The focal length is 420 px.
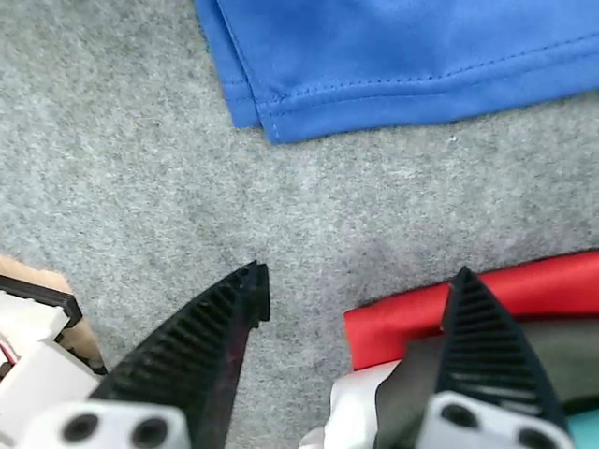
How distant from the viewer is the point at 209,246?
19.3 cm

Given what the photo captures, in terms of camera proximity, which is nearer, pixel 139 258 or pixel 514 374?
pixel 514 374

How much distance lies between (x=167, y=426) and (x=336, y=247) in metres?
0.121

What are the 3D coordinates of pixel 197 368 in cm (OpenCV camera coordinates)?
(-2.0, 3.1, 8.9)

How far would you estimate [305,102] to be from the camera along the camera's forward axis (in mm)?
153

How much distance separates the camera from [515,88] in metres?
0.144

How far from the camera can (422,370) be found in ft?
0.483

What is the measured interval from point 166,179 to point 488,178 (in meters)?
0.128

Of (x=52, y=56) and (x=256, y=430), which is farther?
(x=256, y=430)

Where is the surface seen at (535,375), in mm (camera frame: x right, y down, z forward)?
(47, 30, 83)

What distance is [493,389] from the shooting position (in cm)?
8.0

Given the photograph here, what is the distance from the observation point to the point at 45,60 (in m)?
0.158

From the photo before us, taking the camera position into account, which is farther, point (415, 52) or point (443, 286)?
point (443, 286)

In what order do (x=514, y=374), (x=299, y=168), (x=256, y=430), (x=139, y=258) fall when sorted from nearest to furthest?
(x=514, y=374) < (x=299, y=168) < (x=139, y=258) < (x=256, y=430)

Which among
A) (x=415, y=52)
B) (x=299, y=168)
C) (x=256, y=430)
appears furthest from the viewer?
(x=256, y=430)

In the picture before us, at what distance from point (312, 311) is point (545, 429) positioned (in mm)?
139

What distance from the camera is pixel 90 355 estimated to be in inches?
9.66

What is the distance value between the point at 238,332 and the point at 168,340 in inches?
0.68

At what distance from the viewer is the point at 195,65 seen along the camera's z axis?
15.3cm

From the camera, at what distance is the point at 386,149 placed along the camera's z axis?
0.528 ft

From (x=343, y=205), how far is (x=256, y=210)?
0.037 metres

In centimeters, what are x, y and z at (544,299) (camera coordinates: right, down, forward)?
(10.1, 3.2, 17.2)

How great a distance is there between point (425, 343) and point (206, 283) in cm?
10.4
